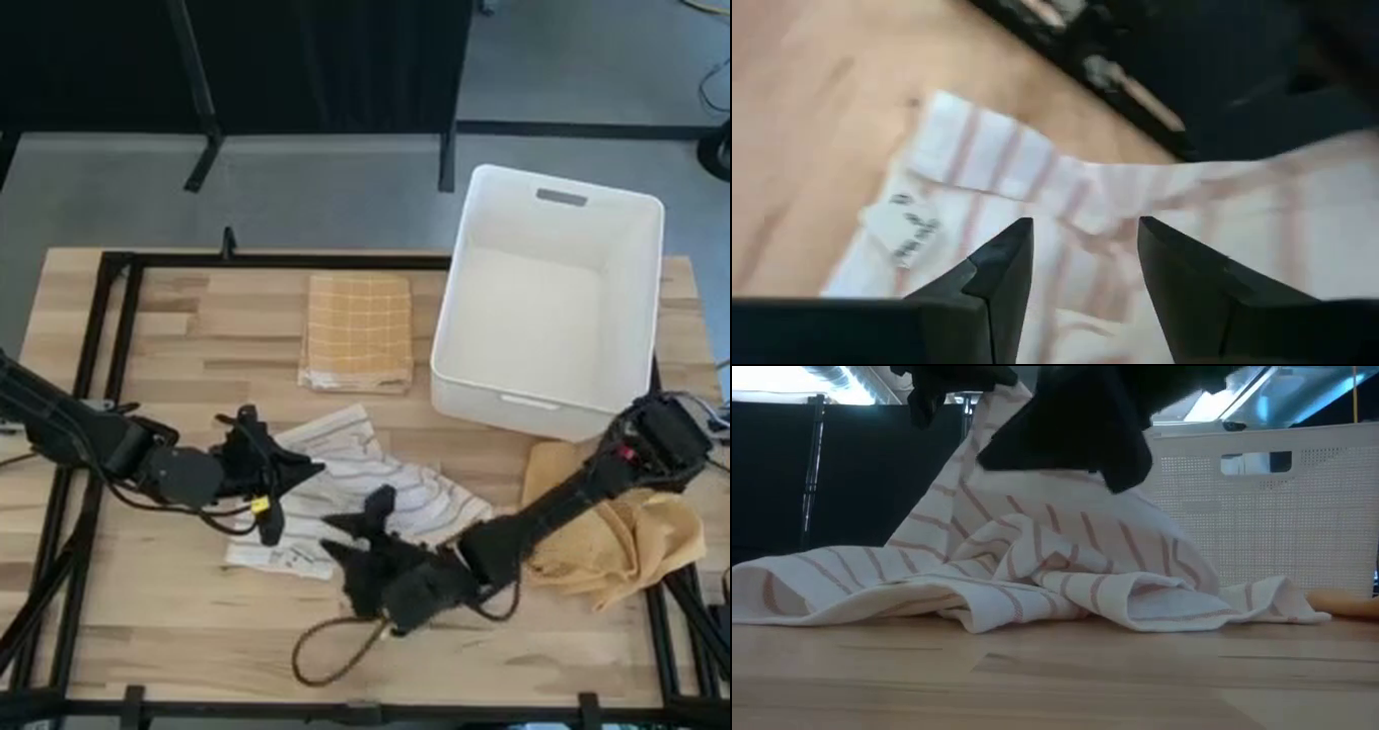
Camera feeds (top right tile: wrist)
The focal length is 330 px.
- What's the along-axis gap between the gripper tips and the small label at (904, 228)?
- 7.5 centimeters
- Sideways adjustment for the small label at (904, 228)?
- left by 10.0 centimeters
